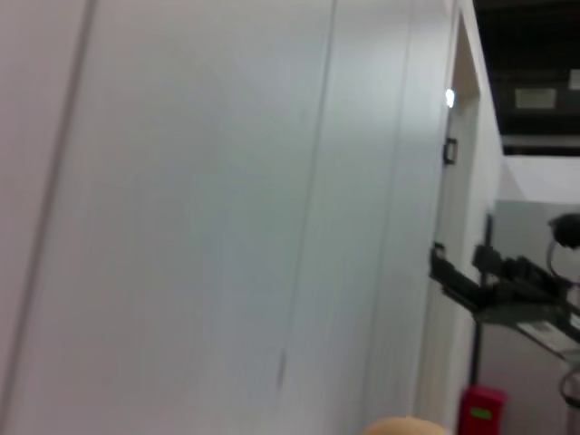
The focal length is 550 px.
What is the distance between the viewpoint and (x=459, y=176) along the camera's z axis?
123.4cm

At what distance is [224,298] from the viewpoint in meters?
0.437

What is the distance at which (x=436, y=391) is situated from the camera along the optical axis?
46.66 inches
